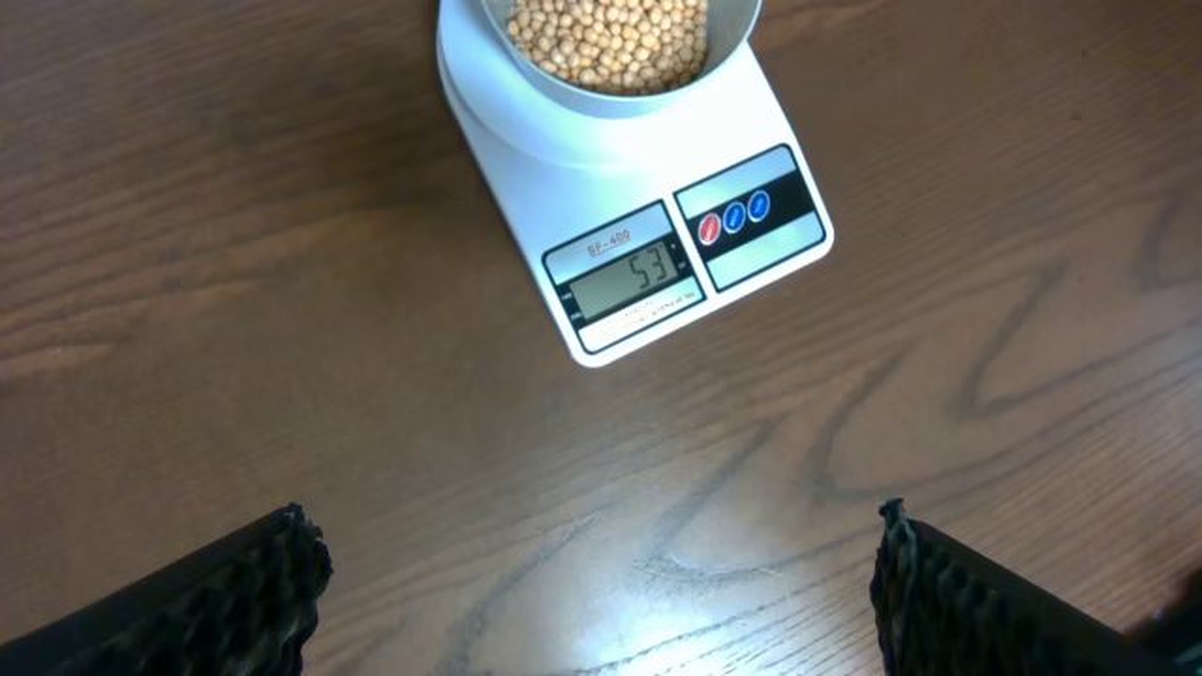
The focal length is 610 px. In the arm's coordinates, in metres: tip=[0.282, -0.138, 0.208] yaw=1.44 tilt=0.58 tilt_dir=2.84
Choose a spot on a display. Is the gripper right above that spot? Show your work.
Display: at (635, 273)
Going straight down, the gripper lands at: (555, 452)
Offset right in the image: about 0.037 m
Offset up in the image: about 0.090 m
Image right, in the arm's axes = (cos(yaw), sin(yaw)) = (cos(1.44), sin(1.44)) = (0.130, 0.991)
Image up, in the arm's axes = (-sin(yaw), cos(yaw)) = (-0.991, 0.130)
Move = offset right * image right + offset up * image up = 0.037 * (0.130, 0.991) + 0.090 * (-0.991, 0.130) = (-0.084, 0.048) m
New position = tip + move = (0.282, -0.138) + (-0.084, 0.048) = (0.198, -0.090) m
Distance to move = sqrt((-0.084)^2 + 0.048^2) = 0.097 m
Lined up (within 0.02 m)? 0.097 >= 0.02, so no
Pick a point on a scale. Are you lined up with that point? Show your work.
Scale: at (652, 186)
Going straight down, the gripper lands at: (555, 452)
Offset right in the image: about 0.043 m
Offset up in the image: about 0.132 m
Image right, in the arm's axes = (cos(yaw), sin(yaw)) = (cos(1.44), sin(1.44)) = (0.130, 0.991)
Image up, in the arm's axes = (-sin(yaw), cos(yaw)) = (-0.991, 0.130)
Move = offset right * image right + offset up * image up = 0.043 * (0.130, 0.991) + 0.132 * (-0.991, 0.130) = (-0.125, 0.060) m
New position = tip + move = (0.282, -0.138) + (-0.125, 0.060) = (0.157, -0.078) m
Distance to move = sqrt((-0.125)^2 + 0.060^2) = 0.139 m
Lined up (within 0.02 m)? 0.139 >= 0.02, so no
